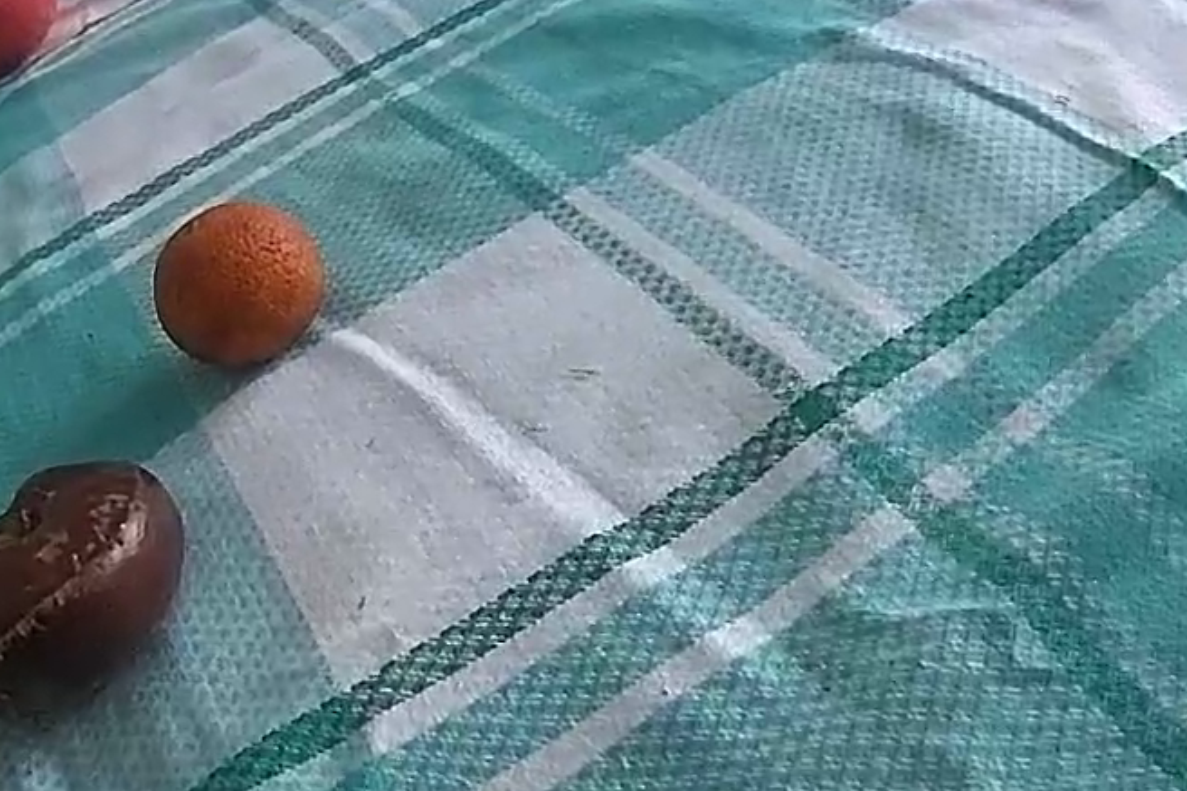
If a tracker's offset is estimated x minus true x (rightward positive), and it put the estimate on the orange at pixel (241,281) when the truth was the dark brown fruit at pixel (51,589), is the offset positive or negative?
positive
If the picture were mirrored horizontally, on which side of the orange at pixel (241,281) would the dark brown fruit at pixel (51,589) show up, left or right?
right
